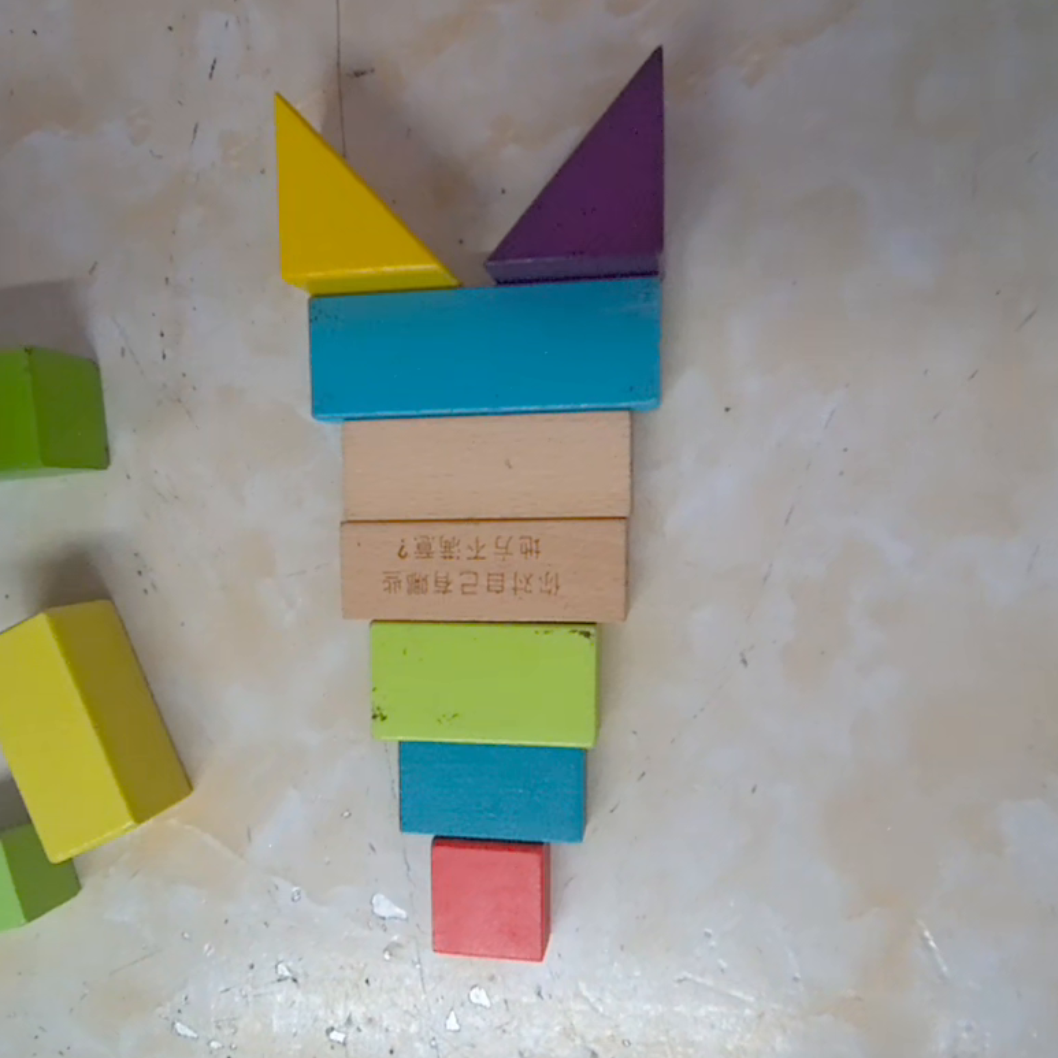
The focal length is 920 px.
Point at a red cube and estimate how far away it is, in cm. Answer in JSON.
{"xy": [489, 897], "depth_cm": 24.5}
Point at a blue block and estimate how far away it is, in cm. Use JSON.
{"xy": [492, 791], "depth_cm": 24.3}
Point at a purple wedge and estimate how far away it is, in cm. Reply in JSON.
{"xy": [594, 196], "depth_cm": 20.9}
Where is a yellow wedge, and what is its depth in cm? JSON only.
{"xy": [345, 216], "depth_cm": 21.9}
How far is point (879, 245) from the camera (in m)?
0.225
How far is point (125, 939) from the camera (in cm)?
28.6
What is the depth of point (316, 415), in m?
0.241
